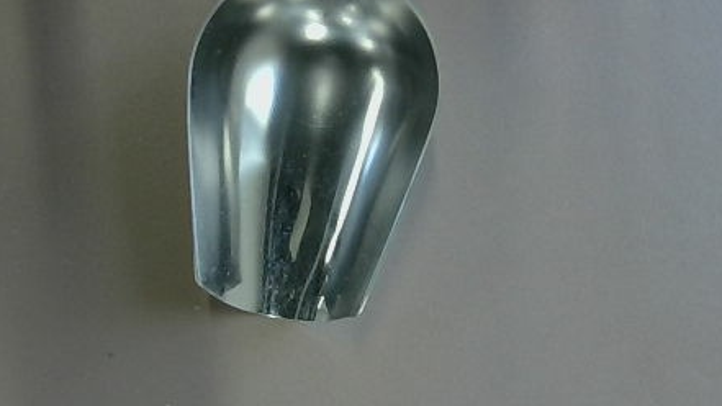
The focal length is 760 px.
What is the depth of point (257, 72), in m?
0.299
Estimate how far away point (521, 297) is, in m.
0.326
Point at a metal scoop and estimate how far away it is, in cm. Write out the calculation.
Position in the image: (310, 180)
Edges: (190, 62), (436, 62)
Size in the image = 436 - 190 = 246 px
True size ~ 9.3 cm
Distance = focal length * true size / size in the image = 760 * 9.3 / 246 = 28.7 cm
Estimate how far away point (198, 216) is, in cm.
30.1
